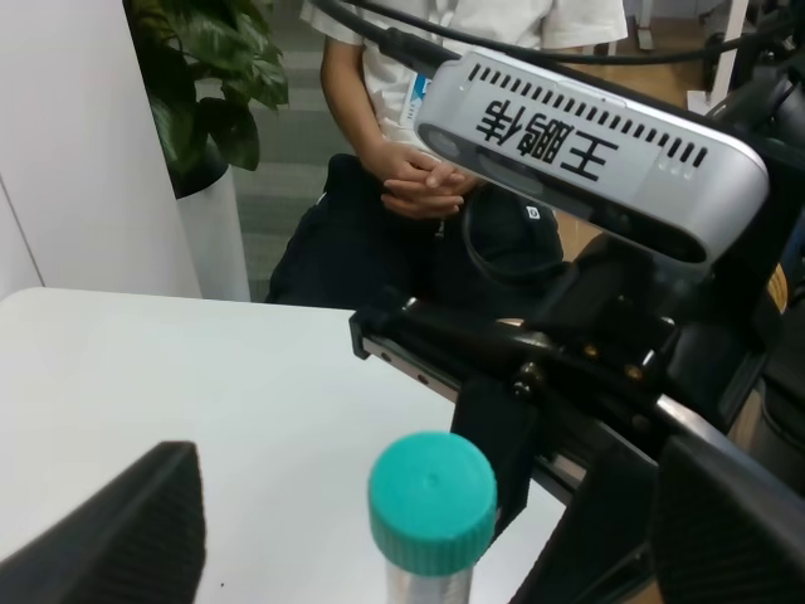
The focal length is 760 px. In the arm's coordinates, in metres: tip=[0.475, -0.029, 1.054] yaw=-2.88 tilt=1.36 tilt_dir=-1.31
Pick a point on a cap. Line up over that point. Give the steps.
Cap: pixel (432, 500)
Going straight down, the gripper lands at: (430, 497)
Error right in the image ≈ 0.000 m
Error up in the image ≈ 0.000 m
Image right, in the arm's axes = (cos(yaw), sin(yaw)) = (cos(-2.88), sin(-2.88)) = (-0.966, -0.259)
Image up, in the arm's axes = (-sin(yaw), cos(yaw)) = (0.259, -0.966)
Move = error right × image right + error up × image up = 0.000 × (-0.966, -0.259) + 0.000 × (0.259, -0.966) = (0.000, 0.000) m
Target = tip + move = (0.475, -0.029) + (0.000, 0.000) = (0.475, -0.029) m
Length of the move = √(0.000² + 0.000²) = 0.000 m
Lined up to begin with (within 0.02 m)? 0.000 < 0.02, so yes
